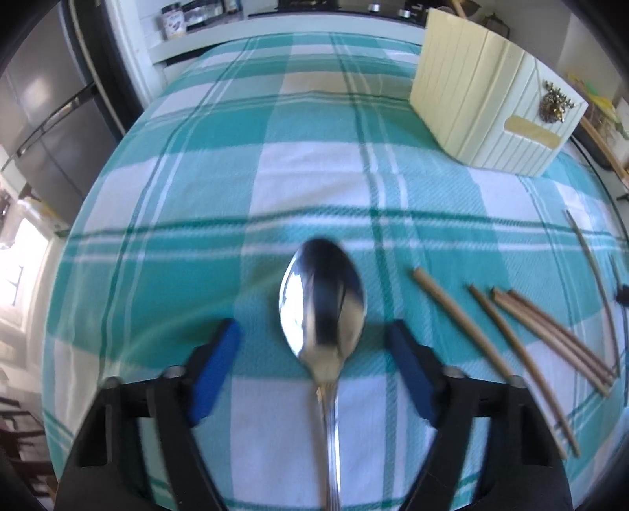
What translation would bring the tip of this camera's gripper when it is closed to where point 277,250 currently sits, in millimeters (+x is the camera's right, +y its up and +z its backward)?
(-20, 41, -8)

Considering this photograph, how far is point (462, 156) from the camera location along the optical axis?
17.0cm

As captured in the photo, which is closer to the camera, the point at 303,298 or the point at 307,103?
the point at 303,298

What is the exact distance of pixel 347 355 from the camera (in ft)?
0.342

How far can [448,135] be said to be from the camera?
0.555 feet

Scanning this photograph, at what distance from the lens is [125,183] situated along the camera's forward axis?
0.559 ft

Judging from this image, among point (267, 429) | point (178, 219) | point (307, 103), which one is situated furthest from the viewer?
point (307, 103)

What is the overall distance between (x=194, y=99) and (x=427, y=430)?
0.391 meters

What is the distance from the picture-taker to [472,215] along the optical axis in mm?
151

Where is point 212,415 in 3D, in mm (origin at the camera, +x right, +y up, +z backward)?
(-51, -80, -99)

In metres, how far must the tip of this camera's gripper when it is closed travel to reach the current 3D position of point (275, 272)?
0.035

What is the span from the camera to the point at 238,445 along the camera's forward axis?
92 mm

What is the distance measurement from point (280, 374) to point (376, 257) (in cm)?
8.2

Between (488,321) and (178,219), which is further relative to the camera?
(178,219)

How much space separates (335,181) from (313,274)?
0.082m

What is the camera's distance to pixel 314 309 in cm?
10.4

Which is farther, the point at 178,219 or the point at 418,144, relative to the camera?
the point at 418,144

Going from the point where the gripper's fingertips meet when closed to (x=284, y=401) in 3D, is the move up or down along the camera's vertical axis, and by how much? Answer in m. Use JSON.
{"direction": "down", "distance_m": 0.034}

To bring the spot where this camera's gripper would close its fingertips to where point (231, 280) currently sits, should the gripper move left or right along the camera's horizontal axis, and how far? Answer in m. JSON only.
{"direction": "left", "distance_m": 0.045}

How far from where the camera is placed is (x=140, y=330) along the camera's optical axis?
4.57 inches

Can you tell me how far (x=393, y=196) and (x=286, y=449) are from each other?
0.165 metres

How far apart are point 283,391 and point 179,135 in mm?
242

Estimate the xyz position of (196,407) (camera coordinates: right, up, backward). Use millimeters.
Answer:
(-38, -48, -62)

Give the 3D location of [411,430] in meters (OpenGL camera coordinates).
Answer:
(0.051, -0.087, -0.094)

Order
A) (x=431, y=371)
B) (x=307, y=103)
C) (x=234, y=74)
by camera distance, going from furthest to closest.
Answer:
1. (x=234, y=74)
2. (x=307, y=103)
3. (x=431, y=371)

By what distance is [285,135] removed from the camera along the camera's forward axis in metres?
0.186

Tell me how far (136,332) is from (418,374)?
0.152 m
